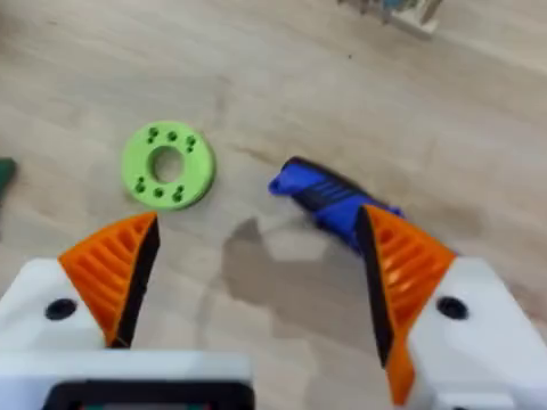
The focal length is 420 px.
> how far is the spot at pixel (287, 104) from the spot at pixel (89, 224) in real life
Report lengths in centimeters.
24 cm
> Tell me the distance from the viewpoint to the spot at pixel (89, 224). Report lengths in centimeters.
42 cm
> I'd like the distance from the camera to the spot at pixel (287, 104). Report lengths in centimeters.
42 cm
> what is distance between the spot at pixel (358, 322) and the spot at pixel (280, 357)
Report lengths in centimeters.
8 cm
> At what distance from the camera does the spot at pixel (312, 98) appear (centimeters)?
42 cm
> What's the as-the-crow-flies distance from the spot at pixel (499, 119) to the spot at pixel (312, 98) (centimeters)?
18 cm
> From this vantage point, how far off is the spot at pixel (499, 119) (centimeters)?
42 cm
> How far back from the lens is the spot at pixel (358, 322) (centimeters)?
41 cm
